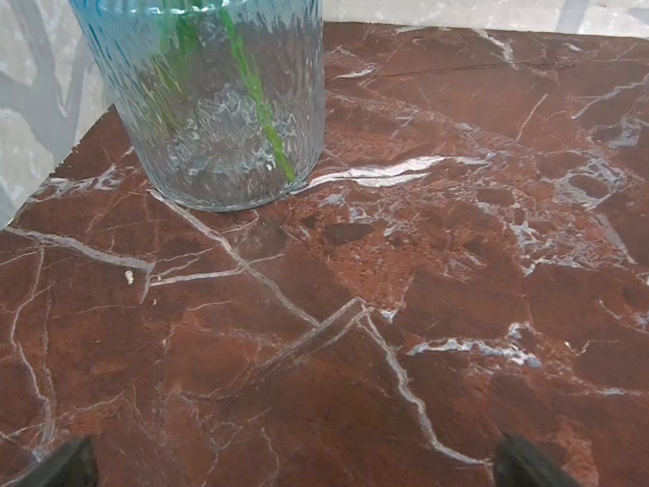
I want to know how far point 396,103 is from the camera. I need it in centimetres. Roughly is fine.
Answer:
30
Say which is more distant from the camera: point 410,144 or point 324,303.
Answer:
point 410,144
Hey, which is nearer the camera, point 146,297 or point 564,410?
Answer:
point 564,410
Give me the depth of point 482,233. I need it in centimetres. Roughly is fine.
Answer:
23
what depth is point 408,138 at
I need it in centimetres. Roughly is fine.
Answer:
27
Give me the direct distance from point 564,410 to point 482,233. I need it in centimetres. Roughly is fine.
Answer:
9
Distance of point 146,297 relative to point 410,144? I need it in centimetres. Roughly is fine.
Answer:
19
